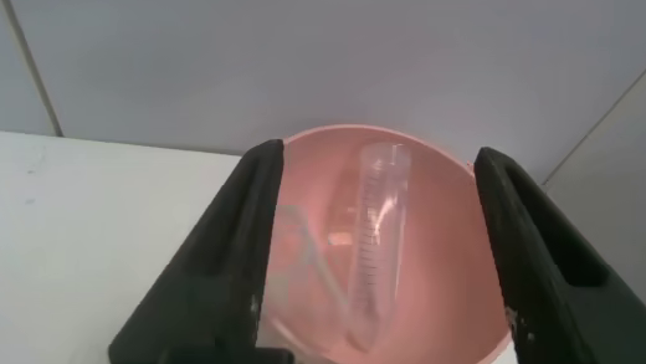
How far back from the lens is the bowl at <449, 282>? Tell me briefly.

23.0 cm from the camera.

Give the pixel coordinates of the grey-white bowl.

I can't tell, because I don't see any grey-white bowl.

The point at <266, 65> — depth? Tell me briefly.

Looks like 25.1 cm.

